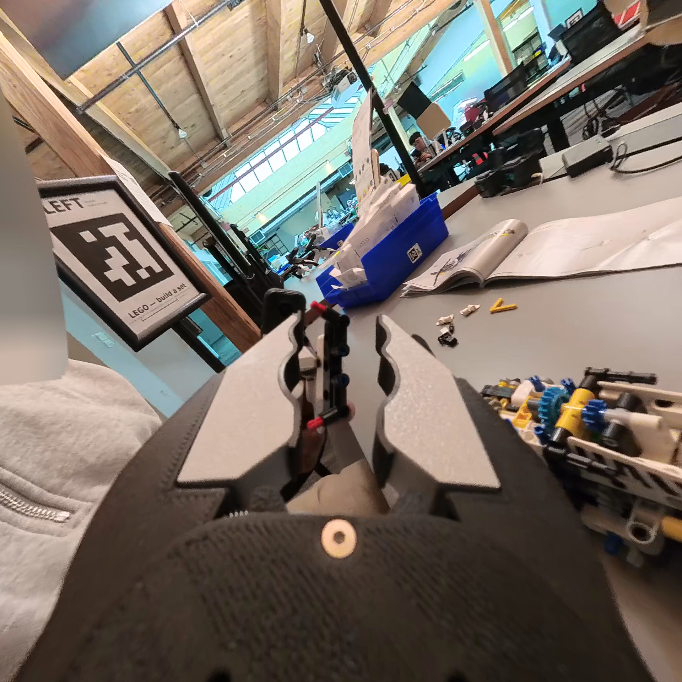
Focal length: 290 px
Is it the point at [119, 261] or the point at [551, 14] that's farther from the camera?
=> The point at [551, 14]
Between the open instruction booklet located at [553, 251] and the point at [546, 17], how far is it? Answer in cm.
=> 734.5cm
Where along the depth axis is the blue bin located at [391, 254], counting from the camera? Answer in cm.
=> 59.6cm
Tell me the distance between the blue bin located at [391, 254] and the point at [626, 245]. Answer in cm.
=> 37.0cm
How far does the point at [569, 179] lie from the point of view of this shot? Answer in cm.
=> 51.7cm
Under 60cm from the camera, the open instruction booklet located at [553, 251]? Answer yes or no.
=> Yes
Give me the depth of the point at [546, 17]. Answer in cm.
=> 462.8cm
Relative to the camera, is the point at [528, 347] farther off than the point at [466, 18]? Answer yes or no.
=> No
